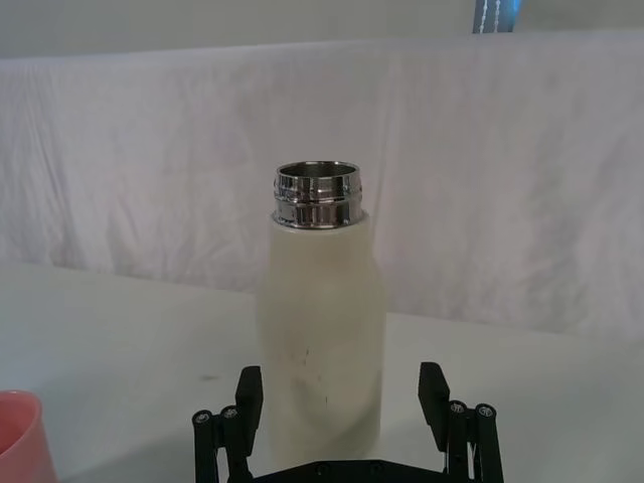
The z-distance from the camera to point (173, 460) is 0.297 meters.
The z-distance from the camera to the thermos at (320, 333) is 0.171 meters.
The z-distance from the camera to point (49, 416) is 0.340 meters.
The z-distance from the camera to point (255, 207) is 0.558 meters.
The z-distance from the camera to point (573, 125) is 0.416 meters.
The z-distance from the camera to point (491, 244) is 0.483 meters.
